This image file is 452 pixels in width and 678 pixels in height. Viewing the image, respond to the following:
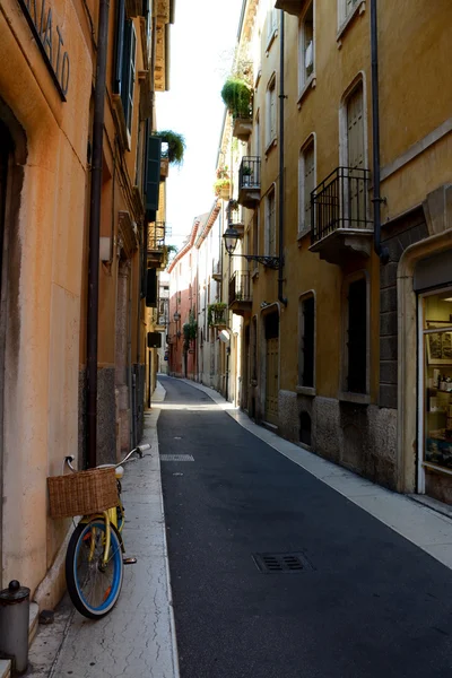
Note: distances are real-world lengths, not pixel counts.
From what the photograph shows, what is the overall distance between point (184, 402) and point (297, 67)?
15.8 meters

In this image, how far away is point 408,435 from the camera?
24.5ft

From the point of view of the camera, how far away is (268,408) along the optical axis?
16109mm

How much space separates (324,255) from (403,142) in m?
2.55

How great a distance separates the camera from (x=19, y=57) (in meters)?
3.08

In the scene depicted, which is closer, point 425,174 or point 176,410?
point 425,174

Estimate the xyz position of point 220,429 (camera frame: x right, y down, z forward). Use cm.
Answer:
(-14, 243, 1502)

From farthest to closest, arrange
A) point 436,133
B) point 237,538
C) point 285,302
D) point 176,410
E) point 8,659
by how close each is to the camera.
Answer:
1. point 176,410
2. point 285,302
3. point 436,133
4. point 237,538
5. point 8,659

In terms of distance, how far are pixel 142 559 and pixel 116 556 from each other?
988mm

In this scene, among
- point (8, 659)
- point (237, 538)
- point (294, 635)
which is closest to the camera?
point (8, 659)

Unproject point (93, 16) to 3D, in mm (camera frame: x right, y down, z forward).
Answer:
(-1382, -3357, 5848)

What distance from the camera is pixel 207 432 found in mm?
14461

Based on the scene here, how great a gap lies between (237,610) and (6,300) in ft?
8.83

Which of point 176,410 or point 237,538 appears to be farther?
point 176,410

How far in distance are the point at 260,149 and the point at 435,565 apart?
1555 cm

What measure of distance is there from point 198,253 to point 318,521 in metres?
44.0

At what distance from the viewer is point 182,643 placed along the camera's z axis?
3.55 m

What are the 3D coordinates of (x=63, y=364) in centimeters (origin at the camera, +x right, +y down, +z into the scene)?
(-120, 19, 417)

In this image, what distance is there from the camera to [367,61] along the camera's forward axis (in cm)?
902

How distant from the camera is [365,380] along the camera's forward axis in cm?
912

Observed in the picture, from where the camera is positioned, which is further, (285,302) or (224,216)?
(224,216)

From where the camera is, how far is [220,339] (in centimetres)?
3042

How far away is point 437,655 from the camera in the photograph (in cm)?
341
